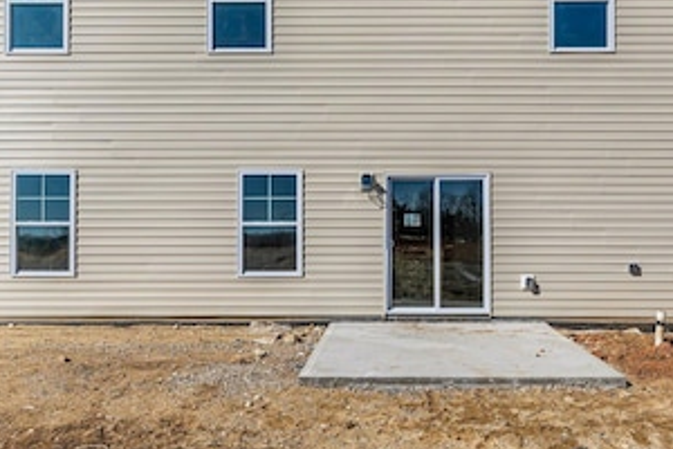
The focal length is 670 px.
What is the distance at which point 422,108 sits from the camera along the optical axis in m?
9.16

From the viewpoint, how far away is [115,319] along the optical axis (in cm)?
946

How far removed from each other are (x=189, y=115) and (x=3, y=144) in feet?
8.53

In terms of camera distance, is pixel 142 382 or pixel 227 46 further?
pixel 227 46

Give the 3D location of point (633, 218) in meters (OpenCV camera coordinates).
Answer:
(4.08, -0.08, 8.84)

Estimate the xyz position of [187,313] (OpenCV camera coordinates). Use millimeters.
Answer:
(-2014, 1211, 9378)

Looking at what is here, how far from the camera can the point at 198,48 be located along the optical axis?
943cm

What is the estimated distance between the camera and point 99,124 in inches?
375

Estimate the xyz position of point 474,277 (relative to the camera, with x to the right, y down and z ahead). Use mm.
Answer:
(1914, 719, 9059)

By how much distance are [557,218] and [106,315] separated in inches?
249

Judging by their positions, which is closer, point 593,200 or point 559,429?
point 559,429

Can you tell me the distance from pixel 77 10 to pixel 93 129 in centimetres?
167

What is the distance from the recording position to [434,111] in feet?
30.0

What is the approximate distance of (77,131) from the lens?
955cm

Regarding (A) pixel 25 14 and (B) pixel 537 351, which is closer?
(B) pixel 537 351

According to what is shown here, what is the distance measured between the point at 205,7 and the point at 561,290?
6.27 meters

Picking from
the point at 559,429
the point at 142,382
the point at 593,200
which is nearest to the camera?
the point at 559,429

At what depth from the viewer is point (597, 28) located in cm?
895

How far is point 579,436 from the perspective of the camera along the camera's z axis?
446 cm

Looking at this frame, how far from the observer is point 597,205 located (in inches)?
350

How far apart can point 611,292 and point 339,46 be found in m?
5.03

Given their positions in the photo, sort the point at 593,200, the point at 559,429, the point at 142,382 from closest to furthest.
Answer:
the point at 559,429, the point at 142,382, the point at 593,200

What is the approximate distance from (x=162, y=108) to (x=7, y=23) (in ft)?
8.02
